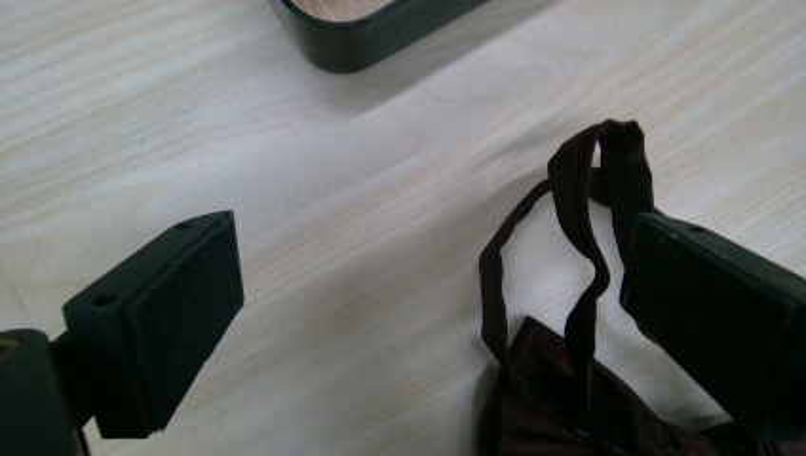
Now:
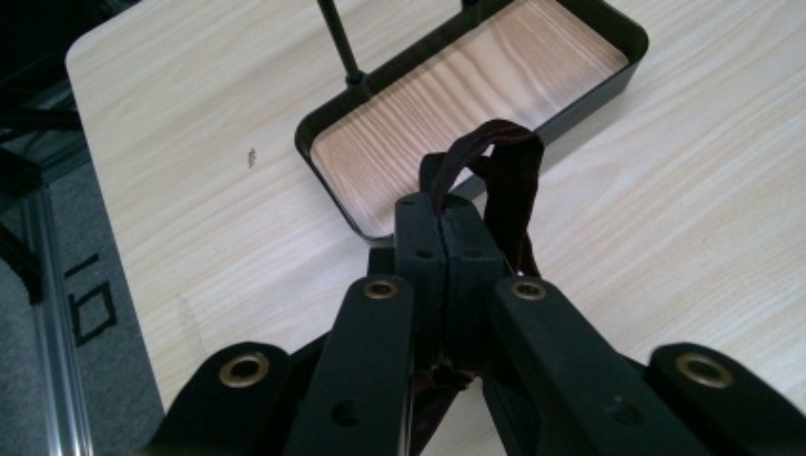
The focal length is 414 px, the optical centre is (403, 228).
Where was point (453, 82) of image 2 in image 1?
out of view
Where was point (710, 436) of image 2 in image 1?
on the gripper
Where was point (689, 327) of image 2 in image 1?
[753, 229]
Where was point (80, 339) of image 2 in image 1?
out of view
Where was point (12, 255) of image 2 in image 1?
out of view
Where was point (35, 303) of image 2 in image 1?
out of view
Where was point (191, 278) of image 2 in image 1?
out of view
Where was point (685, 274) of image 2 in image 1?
[761, 158]
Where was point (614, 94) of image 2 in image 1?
out of view
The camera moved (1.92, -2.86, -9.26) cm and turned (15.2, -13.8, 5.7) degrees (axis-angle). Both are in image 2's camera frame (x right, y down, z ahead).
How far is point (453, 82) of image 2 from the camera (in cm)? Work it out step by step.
In image 1: out of view, so can't triangulate
Estimated depth ≈ 26.8 cm
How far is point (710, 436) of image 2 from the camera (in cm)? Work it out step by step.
In image 1: it moves with the camera, so can't triangulate
Estimated depth ≈ 5.2 cm
